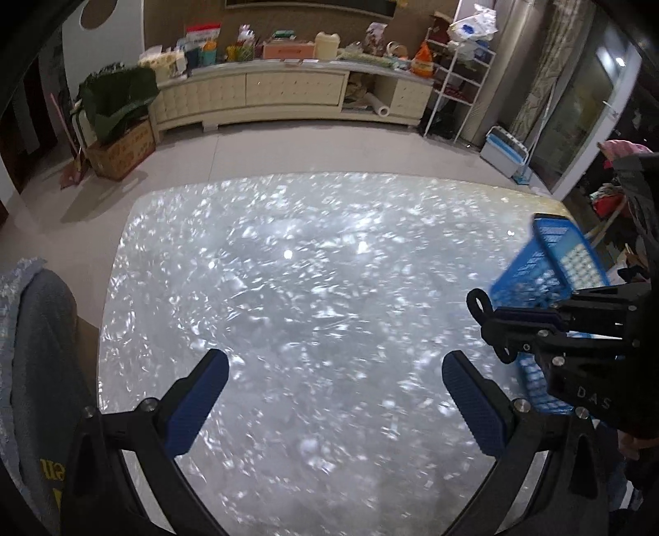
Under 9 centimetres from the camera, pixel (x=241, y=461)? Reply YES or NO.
NO.
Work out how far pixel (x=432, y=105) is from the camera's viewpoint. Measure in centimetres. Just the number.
134.5
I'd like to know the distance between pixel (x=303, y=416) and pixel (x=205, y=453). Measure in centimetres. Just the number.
10.4
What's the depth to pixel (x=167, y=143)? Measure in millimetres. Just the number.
1062
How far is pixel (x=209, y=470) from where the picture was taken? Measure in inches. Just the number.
6.3
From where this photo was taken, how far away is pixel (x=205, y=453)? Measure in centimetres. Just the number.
16.8
